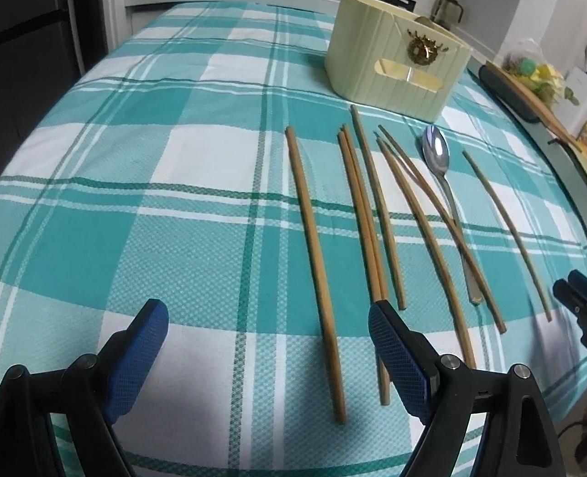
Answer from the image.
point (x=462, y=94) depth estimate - 45 centimetres.
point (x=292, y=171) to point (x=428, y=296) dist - 14 centimetres.
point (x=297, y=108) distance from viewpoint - 27 centimetres.
